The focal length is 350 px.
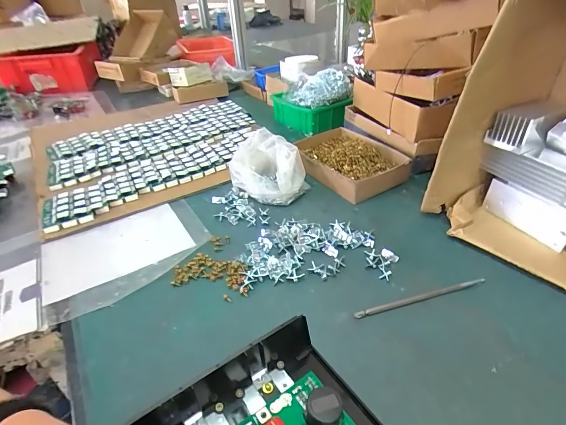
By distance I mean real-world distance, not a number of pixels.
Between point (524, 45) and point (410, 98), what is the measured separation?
20.5cm

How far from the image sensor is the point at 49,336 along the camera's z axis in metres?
0.444

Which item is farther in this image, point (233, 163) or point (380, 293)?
point (233, 163)

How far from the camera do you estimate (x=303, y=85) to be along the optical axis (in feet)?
2.826

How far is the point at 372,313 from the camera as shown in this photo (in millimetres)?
432

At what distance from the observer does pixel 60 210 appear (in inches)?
24.21

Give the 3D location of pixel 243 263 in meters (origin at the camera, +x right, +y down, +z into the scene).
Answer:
(-0.058, 0.075, 0.513)

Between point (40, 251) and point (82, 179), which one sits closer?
point (40, 251)

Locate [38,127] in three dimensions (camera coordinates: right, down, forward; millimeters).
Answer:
(-728, -252, 1038)

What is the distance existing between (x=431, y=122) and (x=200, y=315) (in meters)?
0.522

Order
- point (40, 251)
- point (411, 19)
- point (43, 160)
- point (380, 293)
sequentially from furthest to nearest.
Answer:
point (43, 160), point (411, 19), point (40, 251), point (380, 293)

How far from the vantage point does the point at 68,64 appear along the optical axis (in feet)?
4.355

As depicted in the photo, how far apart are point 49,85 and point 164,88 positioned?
1.522ft

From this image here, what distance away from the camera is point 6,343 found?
42.5 cm

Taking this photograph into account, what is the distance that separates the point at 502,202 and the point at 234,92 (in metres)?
0.903

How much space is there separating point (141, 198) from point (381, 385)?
0.536 meters

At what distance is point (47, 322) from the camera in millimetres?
450

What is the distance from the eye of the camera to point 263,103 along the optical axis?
3.485 ft

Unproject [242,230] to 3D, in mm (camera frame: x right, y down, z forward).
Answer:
(-69, 30, 594)

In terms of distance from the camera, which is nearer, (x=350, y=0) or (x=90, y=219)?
(x=90, y=219)

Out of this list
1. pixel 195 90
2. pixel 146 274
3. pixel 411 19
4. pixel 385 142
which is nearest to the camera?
pixel 146 274

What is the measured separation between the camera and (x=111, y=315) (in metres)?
0.452

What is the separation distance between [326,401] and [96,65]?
4.510 feet
